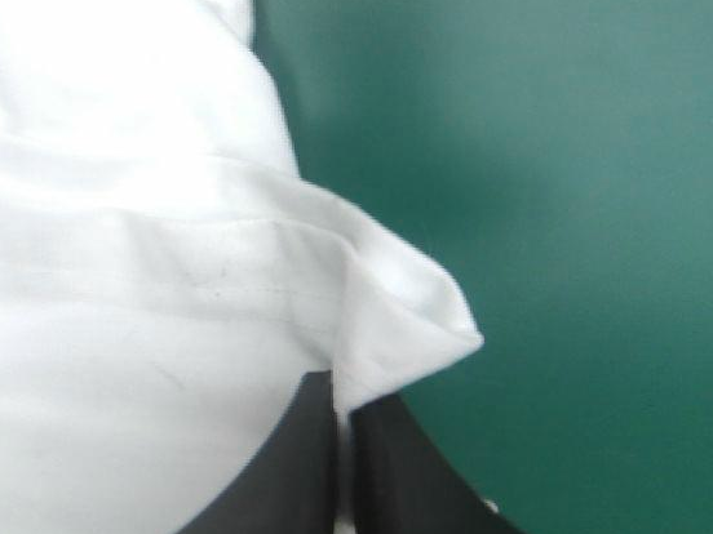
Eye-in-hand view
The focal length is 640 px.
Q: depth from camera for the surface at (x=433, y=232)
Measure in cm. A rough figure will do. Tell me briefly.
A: About 17 cm.
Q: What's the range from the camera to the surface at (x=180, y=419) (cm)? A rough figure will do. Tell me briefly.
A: About 16 cm.
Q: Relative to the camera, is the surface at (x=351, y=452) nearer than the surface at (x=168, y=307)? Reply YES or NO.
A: YES
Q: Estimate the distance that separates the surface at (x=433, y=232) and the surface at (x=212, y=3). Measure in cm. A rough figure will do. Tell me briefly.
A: roughly 8 cm
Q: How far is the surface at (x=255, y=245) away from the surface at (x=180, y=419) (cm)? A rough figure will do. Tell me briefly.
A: About 5 cm.
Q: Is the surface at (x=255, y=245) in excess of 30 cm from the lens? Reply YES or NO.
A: NO
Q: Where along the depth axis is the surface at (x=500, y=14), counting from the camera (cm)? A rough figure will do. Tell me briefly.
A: It's 14 cm away.
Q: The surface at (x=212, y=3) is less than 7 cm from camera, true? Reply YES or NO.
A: NO
